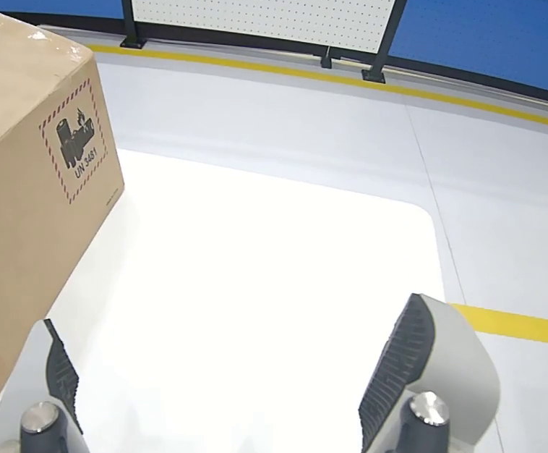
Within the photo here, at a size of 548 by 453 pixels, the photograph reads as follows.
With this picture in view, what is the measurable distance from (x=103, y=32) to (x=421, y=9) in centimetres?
187.7

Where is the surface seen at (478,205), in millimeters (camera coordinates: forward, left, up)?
(1667, -896, 78)

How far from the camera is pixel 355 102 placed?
210.9 centimetres

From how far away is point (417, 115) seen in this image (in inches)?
83.09

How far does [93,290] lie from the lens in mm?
351

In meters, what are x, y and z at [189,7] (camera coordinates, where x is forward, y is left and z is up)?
(2.182, 0.512, 1.254)

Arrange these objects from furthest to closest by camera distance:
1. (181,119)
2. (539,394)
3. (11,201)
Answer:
(181,119), (539,394), (11,201)

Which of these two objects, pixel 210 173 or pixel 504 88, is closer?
pixel 210 173

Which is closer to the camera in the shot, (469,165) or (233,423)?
(233,423)

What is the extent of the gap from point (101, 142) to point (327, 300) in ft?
0.987

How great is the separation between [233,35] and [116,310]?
228.8 cm

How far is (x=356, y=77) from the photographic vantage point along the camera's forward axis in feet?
7.579

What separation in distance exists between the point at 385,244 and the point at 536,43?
2.407 metres

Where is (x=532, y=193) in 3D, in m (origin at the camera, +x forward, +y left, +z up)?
(1.796, -1.218, 0.145)

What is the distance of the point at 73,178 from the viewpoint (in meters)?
0.339

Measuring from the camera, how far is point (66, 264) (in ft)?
1.141

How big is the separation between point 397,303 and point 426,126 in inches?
73.46

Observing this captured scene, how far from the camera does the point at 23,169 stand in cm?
27.1

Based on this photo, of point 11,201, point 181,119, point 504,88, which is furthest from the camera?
point 504,88

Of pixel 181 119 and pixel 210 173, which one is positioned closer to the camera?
pixel 210 173

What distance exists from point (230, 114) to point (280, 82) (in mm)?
462

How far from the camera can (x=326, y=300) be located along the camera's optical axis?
387mm

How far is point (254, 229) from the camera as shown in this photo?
0.443 m
